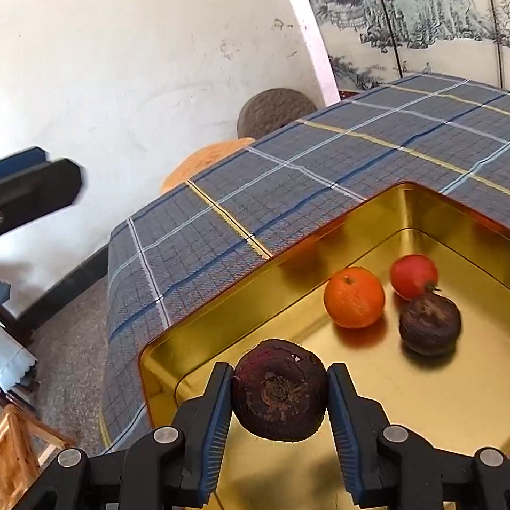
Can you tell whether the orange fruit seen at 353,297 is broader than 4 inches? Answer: Nope.
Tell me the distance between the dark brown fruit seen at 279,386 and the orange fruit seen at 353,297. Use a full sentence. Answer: The actual distance between the dark brown fruit seen at 279,386 and the orange fruit seen at 353,297 is close to 4.2 inches.
